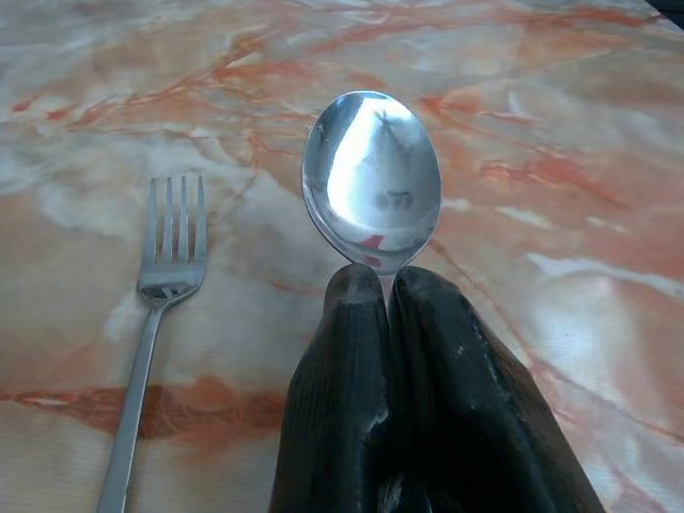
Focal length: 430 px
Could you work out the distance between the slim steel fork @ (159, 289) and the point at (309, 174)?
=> 2.7 in
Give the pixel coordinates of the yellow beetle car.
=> No yellow beetle car in view
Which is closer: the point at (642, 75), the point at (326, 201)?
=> The point at (326, 201)
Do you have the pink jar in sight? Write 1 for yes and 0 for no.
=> 0
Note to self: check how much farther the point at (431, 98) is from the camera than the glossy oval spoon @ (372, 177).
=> 5.0 in
